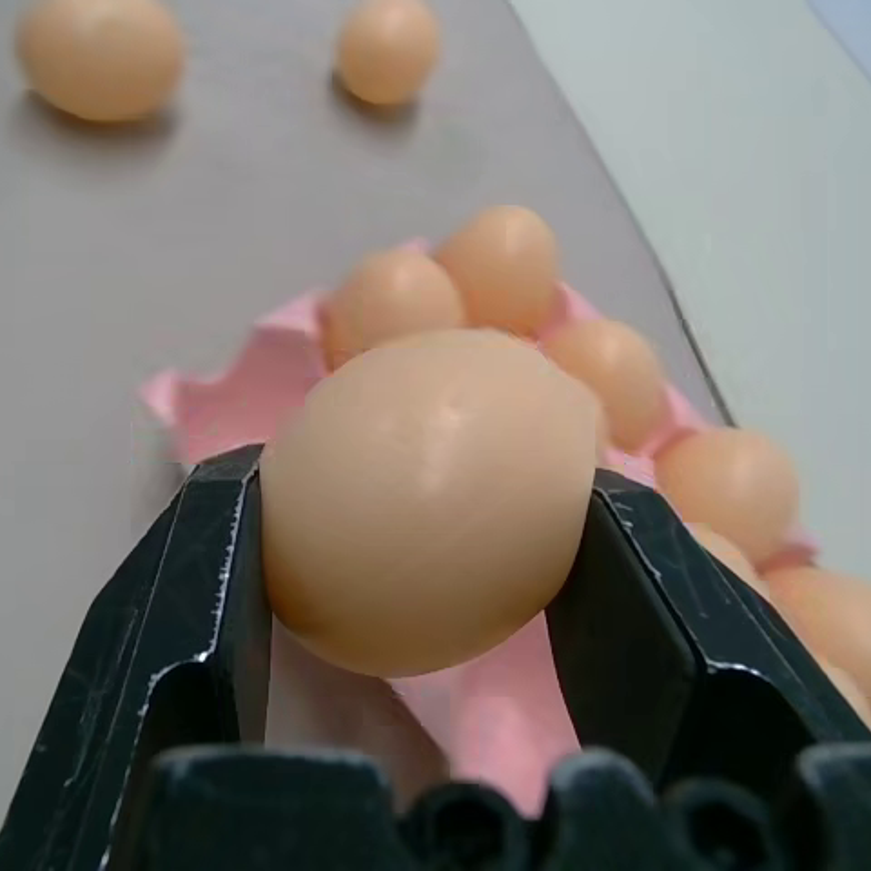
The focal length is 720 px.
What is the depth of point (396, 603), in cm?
7.7
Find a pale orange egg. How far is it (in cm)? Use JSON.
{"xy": [416, 425], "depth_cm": 7.9}
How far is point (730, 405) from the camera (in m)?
0.29
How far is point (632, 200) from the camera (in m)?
0.34
